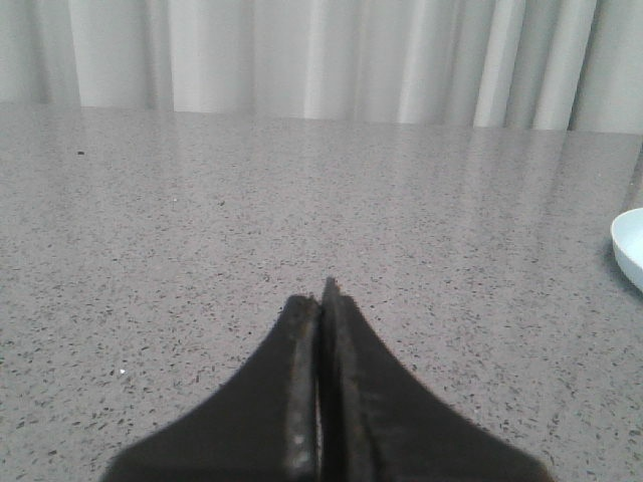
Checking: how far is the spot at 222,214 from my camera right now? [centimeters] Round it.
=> Roughly 38 centimeters.
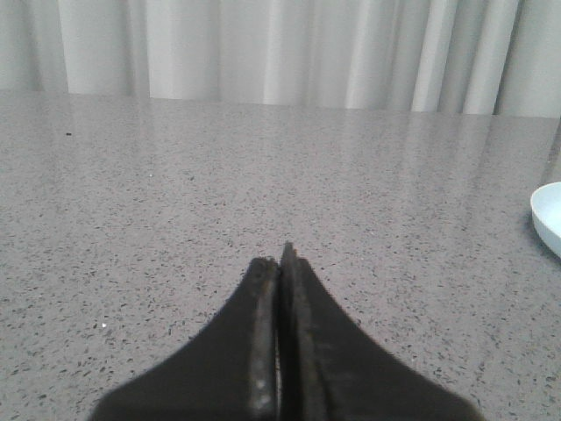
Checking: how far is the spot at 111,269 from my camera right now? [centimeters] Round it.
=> Roughly 26 centimeters.
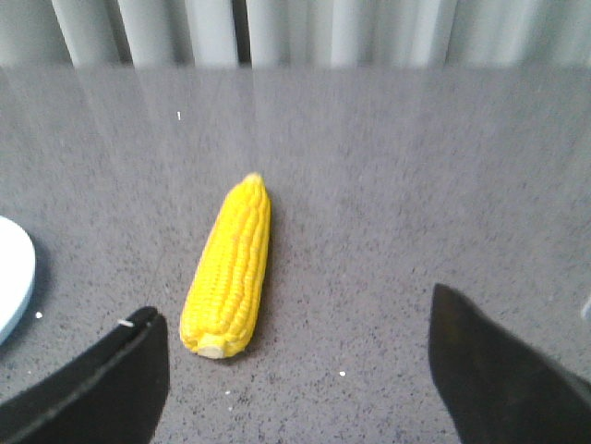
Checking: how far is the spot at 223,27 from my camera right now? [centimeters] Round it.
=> Roughly 63 centimeters.
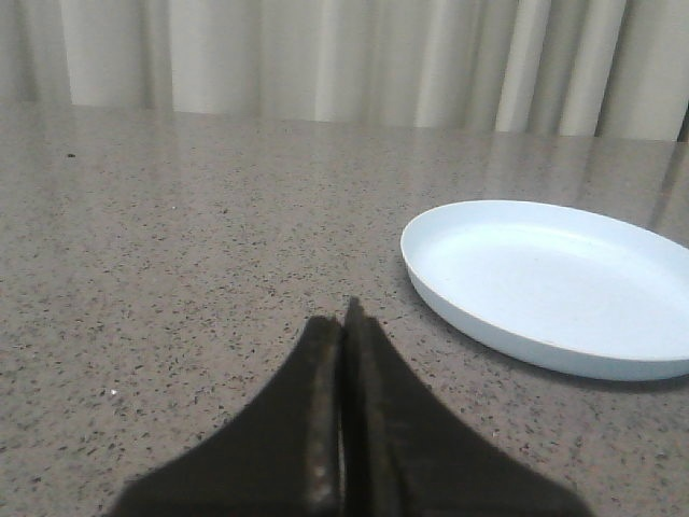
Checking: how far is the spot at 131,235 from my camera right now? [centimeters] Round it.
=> Roughly 35 centimeters.
